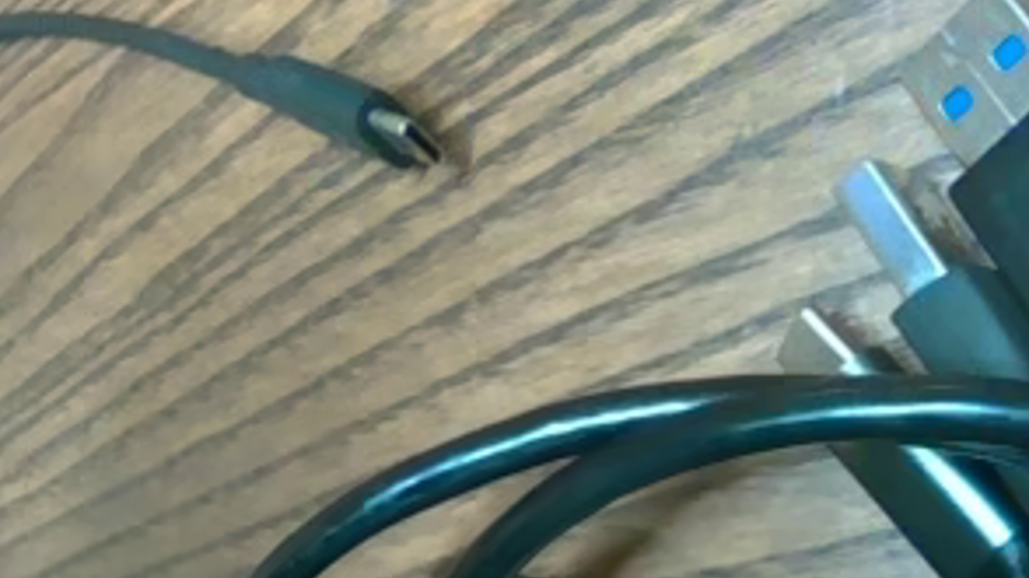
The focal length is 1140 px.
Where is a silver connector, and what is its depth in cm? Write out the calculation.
Position in the image: (985, 71)
Endpoints: (947, 23), (1027, 111)
Apparent span = sqrt((1027 - 947)^2 + (111 - 23)^2) = 119 px
Real span: about 1.1 cm
Distance from the camera = focal length * real span / apparent span = 1140 * 1.1 / 119 = 10.5 cm
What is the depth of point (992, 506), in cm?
9.6
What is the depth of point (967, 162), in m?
0.104
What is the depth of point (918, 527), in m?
0.101
